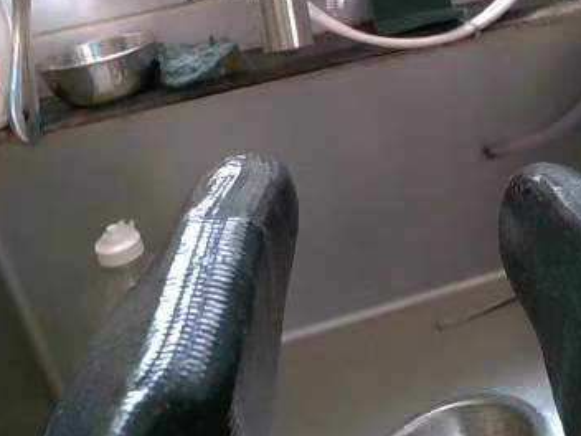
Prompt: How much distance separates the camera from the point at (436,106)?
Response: 50.9 cm.

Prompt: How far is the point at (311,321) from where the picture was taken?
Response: 58.0 cm.

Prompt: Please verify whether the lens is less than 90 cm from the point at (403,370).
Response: Yep.

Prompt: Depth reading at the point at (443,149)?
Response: 52.7 cm.

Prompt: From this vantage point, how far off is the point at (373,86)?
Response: 49.4 cm.

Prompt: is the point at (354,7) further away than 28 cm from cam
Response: Yep.

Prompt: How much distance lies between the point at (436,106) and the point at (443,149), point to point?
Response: 3.8 cm.

